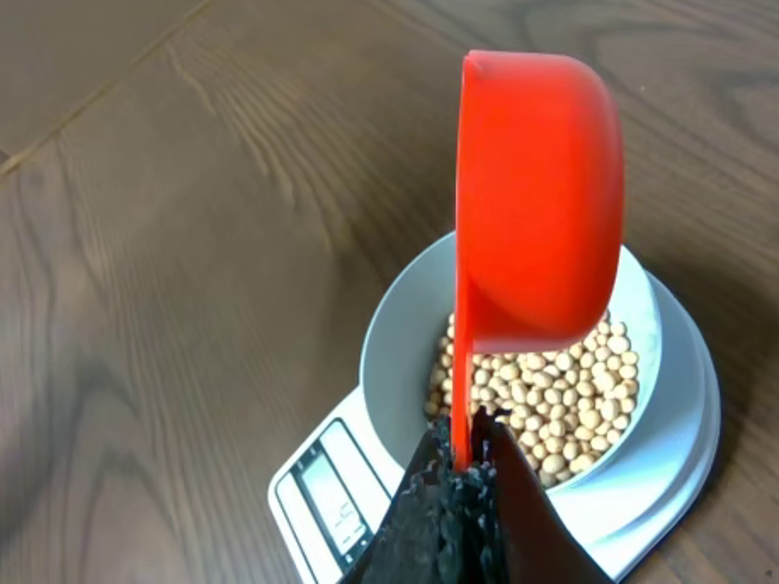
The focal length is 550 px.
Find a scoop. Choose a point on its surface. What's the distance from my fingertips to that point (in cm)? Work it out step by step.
Where the fingertips would meet: pixel (449, 477), depth ≈ 9.5 cm
Scoop: pixel (541, 169), depth ≈ 8.9 cm
Ahead = object depth - fingertip depth = 8.9 - 9.5 = -0.6 cm
Right of the fingertips ≈ 1.5 cm
Down from the fingertips ≈ -5.2 cm
Distance = √(ahead² + right² + down²) = √((-0.6)² + 1.5² + (-5.2)²) = 5.4 cm
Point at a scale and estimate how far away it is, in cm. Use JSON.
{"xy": [337, 480], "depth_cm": 28.3}
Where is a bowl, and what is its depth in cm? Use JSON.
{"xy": [409, 326], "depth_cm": 25.1}
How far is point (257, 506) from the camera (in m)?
0.317
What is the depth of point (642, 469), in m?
0.211
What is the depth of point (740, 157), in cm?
30.7
